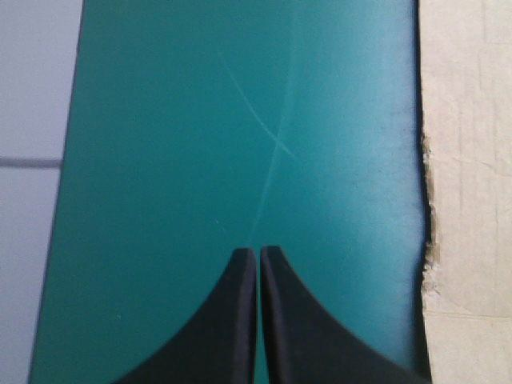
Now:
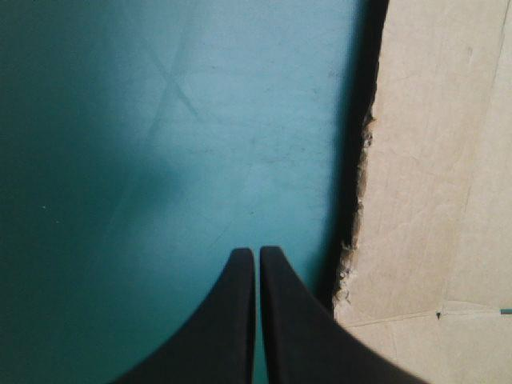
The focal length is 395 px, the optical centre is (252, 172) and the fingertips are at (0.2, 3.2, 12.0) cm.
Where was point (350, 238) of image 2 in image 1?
[430, 237]
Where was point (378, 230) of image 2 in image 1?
[458, 229]
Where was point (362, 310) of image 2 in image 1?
[454, 301]
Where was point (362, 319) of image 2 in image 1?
[456, 311]
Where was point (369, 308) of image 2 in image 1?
[463, 301]
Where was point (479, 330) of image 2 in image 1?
out of view
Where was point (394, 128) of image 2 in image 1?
[453, 141]
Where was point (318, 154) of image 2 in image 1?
[394, 174]
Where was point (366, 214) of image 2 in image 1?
[439, 214]
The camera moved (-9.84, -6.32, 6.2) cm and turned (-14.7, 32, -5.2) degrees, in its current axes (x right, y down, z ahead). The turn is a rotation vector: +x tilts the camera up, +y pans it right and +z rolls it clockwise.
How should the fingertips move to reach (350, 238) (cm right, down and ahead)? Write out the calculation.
Match in image 1: (430, 237)
Lens distortion: small
Corrected for the turn = (430, 237) rotated by (14.7, -32, 5.2) degrees = (195, 136)
Disparity in x = 195 − 350 = -155 px
Pixels from centre = 195 − 252 = -57 px
Depth = (focal length × move right − pixels from centre × move ahead) ÷ disparity = (395 × (-9.84) − (-57) × 6.2) ÷ (-155) = (-3886.8 − (-353.4)) ÷ (-155) = -3533.4 ÷ (-155) = 22.8 cm
Right of the camera = (x − centre x) × depth ÷ focal length = (350 − 252) × 22.8 ÷ 395 = 5.7 cm
Down from the camera = (y − centre y) × depth ÷ focal length = (238 − 172) × 22.8 ÷ 395 = 3.8 cm
Offset = (right, down, depth) − fingertips = (5.7, 3.8, 22.8) − (0.2, 3.2, 12.0) = (5.5, 0.6, 10.8) cm
Would closing now pinch that exact spot? no
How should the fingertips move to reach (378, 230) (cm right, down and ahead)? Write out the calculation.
Match in image 1: (458, 229)
Lens distortion: small
Corrected for the turn = (458, 229) rotated by (14.7, -32, 5.2) degrees = (219, 131)
Disparity in x = 219 − 378 = -159 px
Pixels from centre = 219 − 252 = -33 px
Depth = (focal length × move right − pixels from centre × move ahead) ÷ disparity = (395 × (-9.84) − (-33) × 6.2) ÷ (-159) = (-3886.8 − (-204.6)) ÷ (-159) = -3682.2 ÷ (-159) = 23.2 cm
Right of the camera = (x − centre x) × depth ÷ focal length = (378 − 252) × 23.2 ÷ 395 = 7.4 cm
Down from the camera = (y − centre y) × depth ÷ focal length = (230 − 172) × 23.2 ÷ 395 = 3.4 cm
Offset = (right, down, depth) − fingertips = (7.4, 3.4, 23.2) − (0.2, 3.2, 12.0) = (7.2, 0.2, 11.2) cm
Would closing now pinch that exact spot? no
